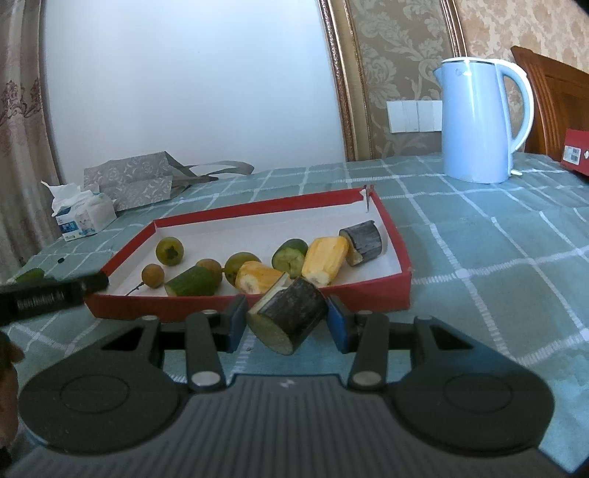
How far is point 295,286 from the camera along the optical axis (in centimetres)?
13.0

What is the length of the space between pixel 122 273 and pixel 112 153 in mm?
841

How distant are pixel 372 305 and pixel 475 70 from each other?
0.452 metres

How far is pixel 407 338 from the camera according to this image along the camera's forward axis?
0.270ft

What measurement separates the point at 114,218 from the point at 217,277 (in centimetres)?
49.5

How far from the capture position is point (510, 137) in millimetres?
353

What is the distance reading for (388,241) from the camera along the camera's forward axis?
24.6 cm

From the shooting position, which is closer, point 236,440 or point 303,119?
point 236,440

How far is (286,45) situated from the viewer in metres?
0.674

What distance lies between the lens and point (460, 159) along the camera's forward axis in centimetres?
41.4

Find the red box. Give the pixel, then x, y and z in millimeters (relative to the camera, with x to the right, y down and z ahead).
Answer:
(368,294), at (56, 41, 180)

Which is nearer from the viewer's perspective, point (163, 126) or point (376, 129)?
point (376, 129)

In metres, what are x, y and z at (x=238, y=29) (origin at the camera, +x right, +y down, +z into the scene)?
(-0.150, -0.628, 0.663)

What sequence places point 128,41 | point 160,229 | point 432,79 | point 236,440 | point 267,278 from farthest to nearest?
point 128,41 > point 432,79 > point 160,229 > point 267,278 > point 236,440

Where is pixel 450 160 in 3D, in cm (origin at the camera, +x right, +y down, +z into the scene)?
(30.6, -13.8, 43.8)

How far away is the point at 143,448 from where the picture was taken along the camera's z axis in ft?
0.105

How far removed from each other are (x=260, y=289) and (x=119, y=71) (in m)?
1.040

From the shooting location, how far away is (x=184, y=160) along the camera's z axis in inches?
34.05

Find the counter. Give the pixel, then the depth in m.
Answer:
(496, 257), 0.212 m
